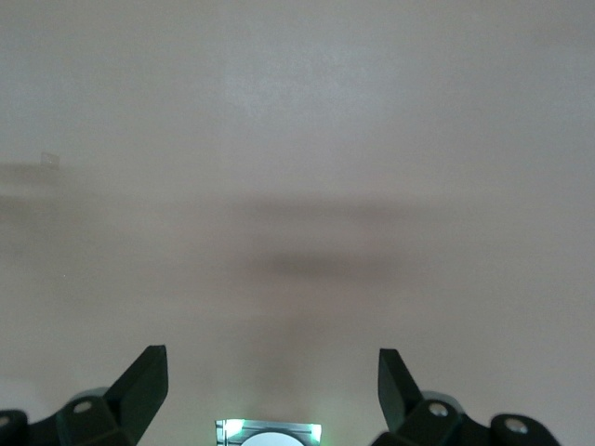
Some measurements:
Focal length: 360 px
Input: In terms of depth, which comes first from the camera: the surface at column 83, row 208 or the surface at column 163, row 388?
Output: surface at column 163, row 388
Input: In terms of depth, which comes first from the camera: the surface at column 221, row 295 or the surface at column 443, row 23?
Output: surface at column 443, row 23
Input: the depth at the surface at column 540, row 177 in inches? Round it. Leave out the unit.
Output: 21
Input: From the camera, how far is the surface at column 294, row 116 in inches? Round it. Leave out the unit.
Output: 21
Input: Please tell me the depth of the surface at column 526, row 147 as seen from the camera. Answer in inches. Round it. Leave out the unit.
Output: 21
Input: Work out how far the surface at column 163, row 388 is from the surface at column 221, row 295. Answer in inches. Round it. Leave out the unit.
Output: 19
